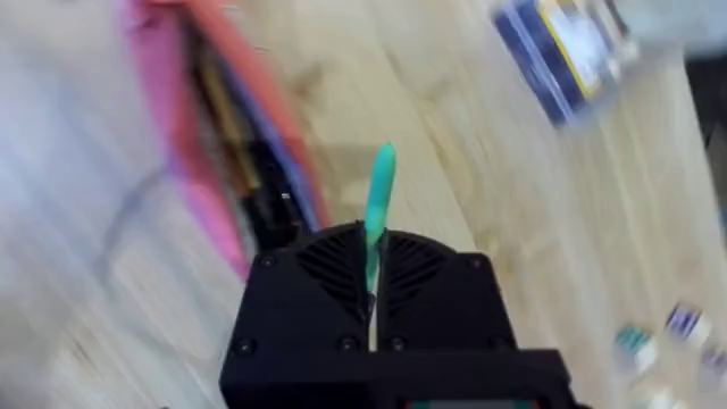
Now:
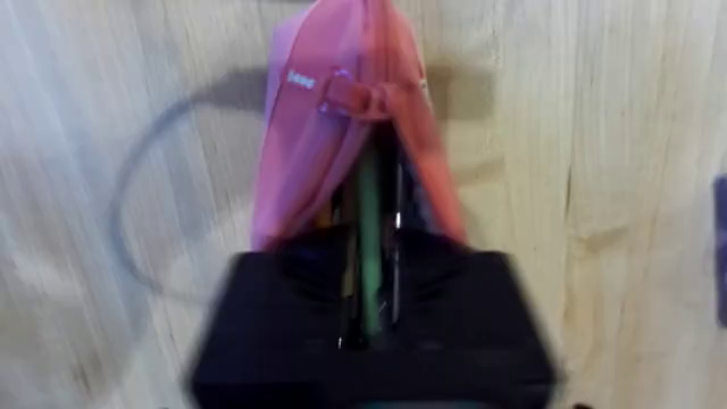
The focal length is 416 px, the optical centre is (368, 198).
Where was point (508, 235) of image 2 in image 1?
[368, 113]
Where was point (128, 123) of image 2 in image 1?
[37, 121]
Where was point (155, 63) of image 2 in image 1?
[40, 67]
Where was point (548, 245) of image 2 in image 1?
[401, 110]
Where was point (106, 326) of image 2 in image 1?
[81, 300]
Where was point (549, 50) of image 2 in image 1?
out of view
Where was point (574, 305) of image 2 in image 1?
[442, 150]
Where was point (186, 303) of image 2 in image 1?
[141, 255]
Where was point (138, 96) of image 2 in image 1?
[36, 97]
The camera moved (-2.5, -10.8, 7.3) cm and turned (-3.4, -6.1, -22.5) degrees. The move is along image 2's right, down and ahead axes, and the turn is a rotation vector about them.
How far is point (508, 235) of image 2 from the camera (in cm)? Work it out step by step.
In image 1: (368, 113)
Lens distortion: small
Without the rotation = (368, 113) rotated by (3.4, 6.1, 22.5) degrees = (450, 102)
Parallax in y = 102 - 235 = -133 px
Pixels from centre = 102 - 198 = -96 px
Depth = (focal length * move down - pixels from centre * move ahead) / parallax = (416 * (-10.8) - (-96) * 7.3) / (-133) = (-4492.8 - (-700.8)) / (-133) = -3792 / (-133) = 28.5 cm
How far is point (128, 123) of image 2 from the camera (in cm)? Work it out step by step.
In image 1: (37, 121)
Lens distortion: small
Without the rotation = (37, 121) rotated by (3.4, 6.1, 22.5) degrees = (152, -5)
Parallax in y = -5 - 123 = -128 px
Pixels from centre = -5 - 198 = -203 px
Depth = (focal length * move down - pixels from centre * move ahead) / parallax = (416 * (-10.8) - (-203) * 7.3) / (-128) = (-4492.8 - (-1481.9)) / (-128) = -3010.9 / (-128) = 23.5 cm
